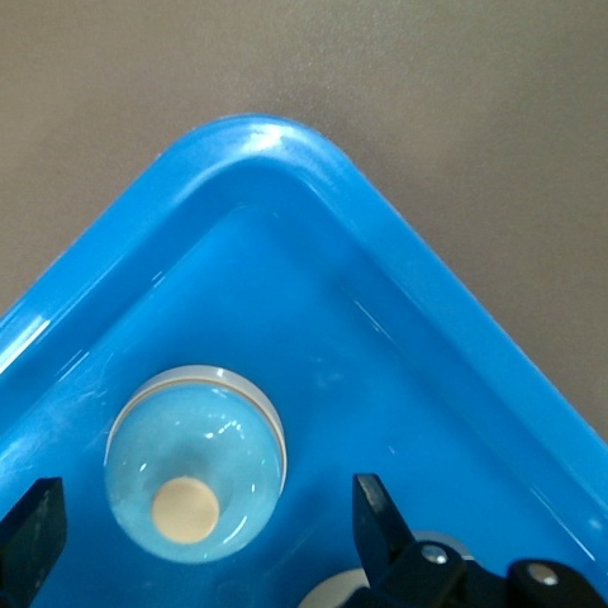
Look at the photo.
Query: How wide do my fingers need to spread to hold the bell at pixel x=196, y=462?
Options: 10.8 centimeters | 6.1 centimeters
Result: 6.1 centimeters
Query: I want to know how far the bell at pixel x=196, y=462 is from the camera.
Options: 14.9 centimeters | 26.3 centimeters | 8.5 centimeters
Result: 14.9 centimeters
